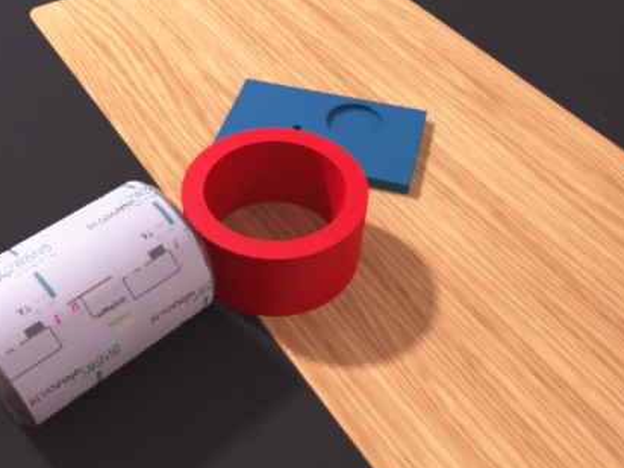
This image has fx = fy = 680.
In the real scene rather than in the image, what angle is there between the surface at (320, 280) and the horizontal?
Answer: 90°.
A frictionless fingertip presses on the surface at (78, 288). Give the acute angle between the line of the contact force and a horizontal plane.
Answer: 59°.
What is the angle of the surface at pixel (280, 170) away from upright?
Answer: 0°.
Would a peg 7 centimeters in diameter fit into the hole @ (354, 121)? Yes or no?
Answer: No.
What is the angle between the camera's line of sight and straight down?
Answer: 43°.
